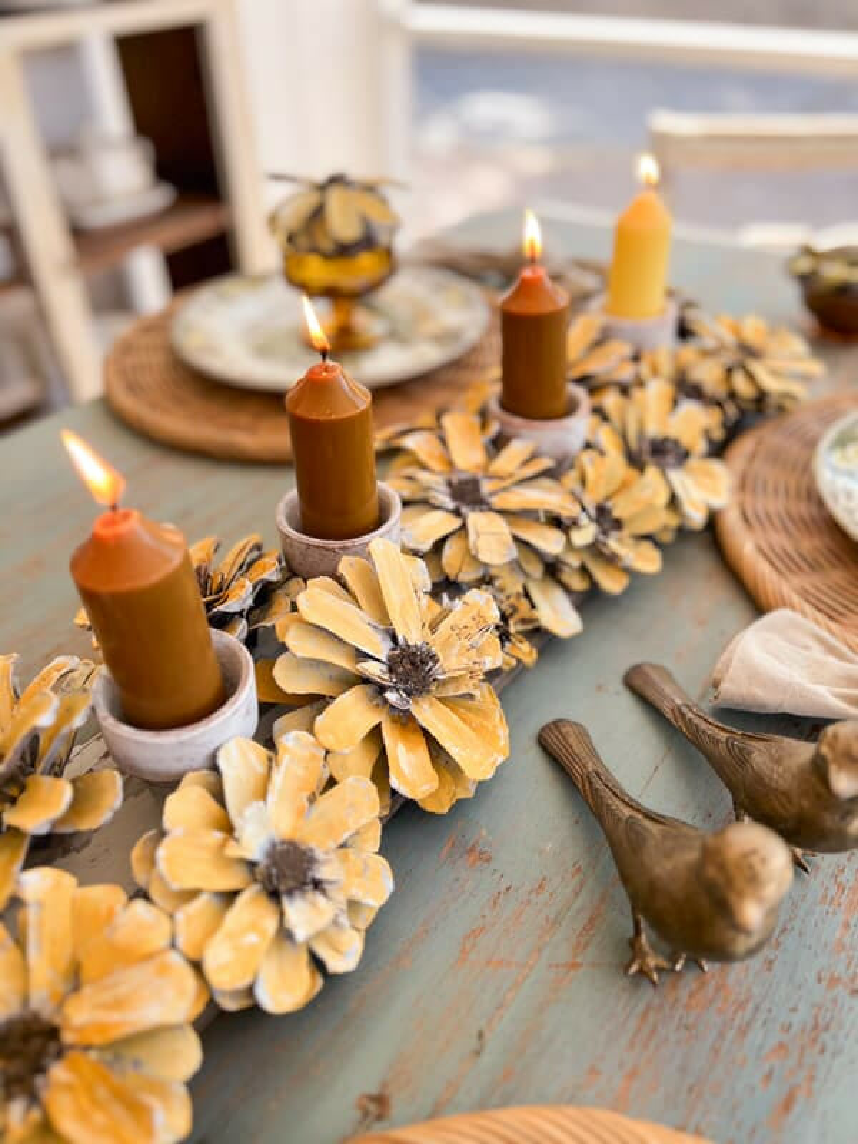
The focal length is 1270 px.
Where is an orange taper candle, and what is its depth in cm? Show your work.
Pixel: (143, 607)
Edges: (66, 429), (186, 724)
Size in the image = √((186 − 66)² + (724 − 429)²) = 318 px
True size ≈ 13.6 cm
Distance from the camera = focal length × true size ÷ size in the image = 1270 × 13.6 ÷ 318 = 54.3 cm
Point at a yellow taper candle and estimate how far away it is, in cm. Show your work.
Pixel: (641, 250)
Edges: (632, 316), (651, 156)
Size in the image = √((651 − 632)² + (316 − 156)²) = 161 px
True size ≈ 11.3 cm
Distance from the camera = focal length × true size ÷ size in the image = 1270 × 11.3 ÷ 161 = 89.1 cm
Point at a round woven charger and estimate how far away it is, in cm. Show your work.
Pixel: (245, 411)
Edges: (107, 396), (496, 359)
Size in the image = √((496 − 107)² + (396 − 359)²) = 391 px
True size ≈ 30.2 cm
Distance from the camera = focal length × true size ÷ size in the image = 1270 × 30.2 ÷ 391 = 98.1 cm
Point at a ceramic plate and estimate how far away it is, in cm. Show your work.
Pixel: (279, 352)
Edges: (173, 338), (488, 318)
Size in the image = √((488 − 173)² + (338 − 318)²) = 316 px
True size ≈ 26.2 cm
Distance from the camera = focal length × true size ÷ size in the image = 1270 × 26.2 ÷ 316 = 105.3 cm
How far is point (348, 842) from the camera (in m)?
0.58
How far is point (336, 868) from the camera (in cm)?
55.8
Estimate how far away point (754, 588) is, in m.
0.77
